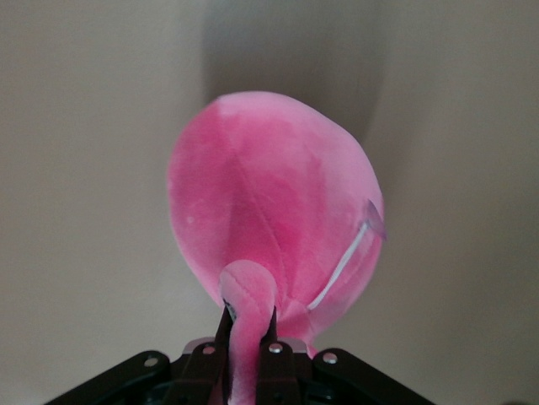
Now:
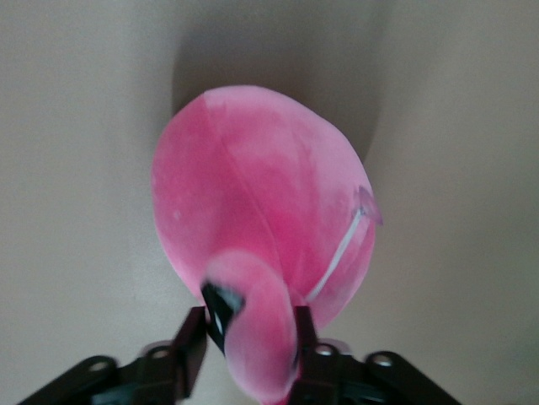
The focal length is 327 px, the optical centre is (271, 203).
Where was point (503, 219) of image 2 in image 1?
[521, 195]
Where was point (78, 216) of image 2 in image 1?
[137, 190]
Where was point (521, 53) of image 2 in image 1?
[521, 34]
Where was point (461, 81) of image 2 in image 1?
[468, 61]
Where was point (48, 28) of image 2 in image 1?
[127, 28]
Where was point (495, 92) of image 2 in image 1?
[500, 70]
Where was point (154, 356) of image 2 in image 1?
on the gripper
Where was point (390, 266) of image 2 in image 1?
[414, 243]
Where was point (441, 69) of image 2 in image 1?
[448, 51]
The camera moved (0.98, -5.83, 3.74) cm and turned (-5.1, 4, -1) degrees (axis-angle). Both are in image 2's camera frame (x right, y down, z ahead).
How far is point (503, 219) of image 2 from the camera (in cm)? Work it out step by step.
Same point in image 1: (521, 195)
Lens distortion: small
Without the rotation = (521, 195) rotated by (5.1, -4, 1) degrees = (488, 171)
Shift in y = 171 - 219 = -48 px
Pixels from centre = 171 - 203 = -32 px
Depth = (focal length * move down - pixels from centre * move ahead) / shift = (327 * (-5.83) - (-32) * 3.74) / (-48) = (-1906.41 - (-119.68)) / (-48) = -1786.73 / (-48) = 37.2 cm
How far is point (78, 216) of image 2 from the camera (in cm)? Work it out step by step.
Same point in image 1: (137, 190)
Lens distortion: small
Without the rotation = (137, 190) rotated by (5.1, -4, 1) degrees = (109, 157)
Shift in y = 157 - 216 = -59 px
Pixels from centre = 157 - 203 = -46 px
Depth = (focal length * move down - pixels from centre * move ahead) / shift = (327 * (-5.83) - (-46) * 3.74) / (-59) = (-1906.41 - (-172.04)) / (-59) = -1734.37 / (-59) = 29.4 cm
